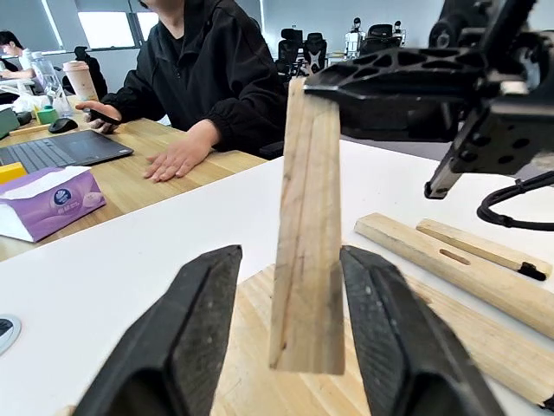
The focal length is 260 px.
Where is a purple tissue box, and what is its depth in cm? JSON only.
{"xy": [43, 201], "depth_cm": 37.0}
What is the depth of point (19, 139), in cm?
78.5
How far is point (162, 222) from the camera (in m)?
0.368
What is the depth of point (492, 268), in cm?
26.0
